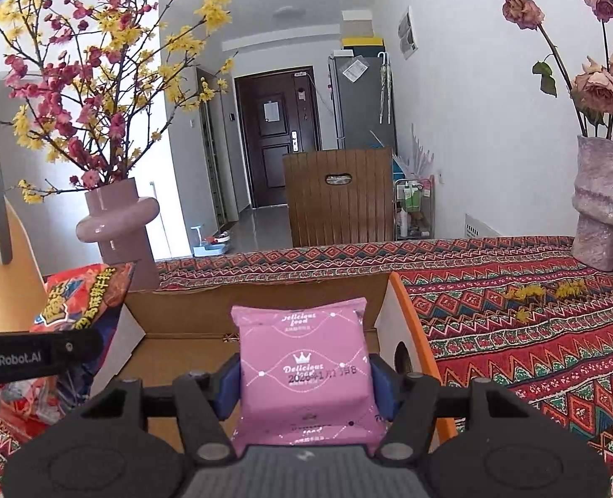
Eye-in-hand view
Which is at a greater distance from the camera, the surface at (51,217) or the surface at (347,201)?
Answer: surface at (51,217)
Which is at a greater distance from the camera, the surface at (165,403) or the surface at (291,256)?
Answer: surface at (291,256)
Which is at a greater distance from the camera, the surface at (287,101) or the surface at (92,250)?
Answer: surface at (287,101)
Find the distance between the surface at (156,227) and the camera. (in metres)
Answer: 2.73
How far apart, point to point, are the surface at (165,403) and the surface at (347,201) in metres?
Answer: 1.07
